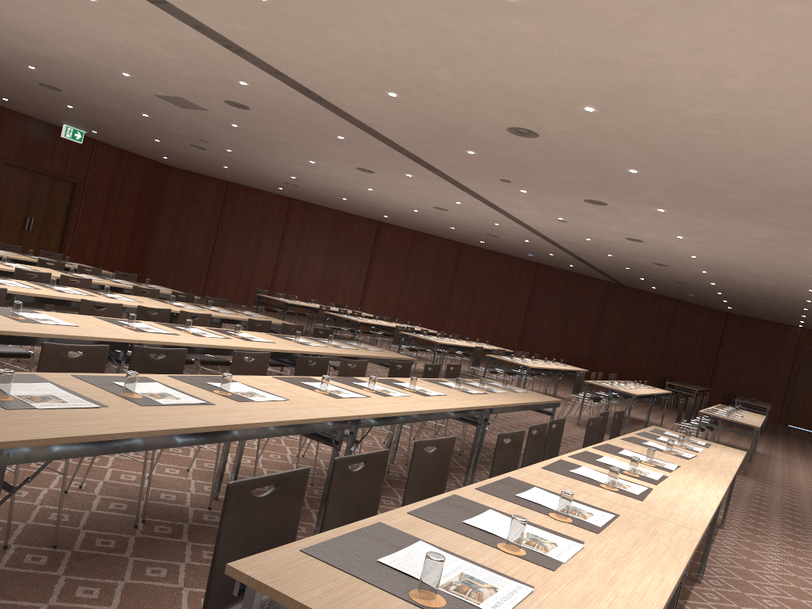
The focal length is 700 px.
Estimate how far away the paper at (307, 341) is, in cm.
799.1
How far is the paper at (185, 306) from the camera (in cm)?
895.9
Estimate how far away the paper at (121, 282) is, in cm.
1051.7
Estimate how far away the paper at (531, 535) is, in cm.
265.7
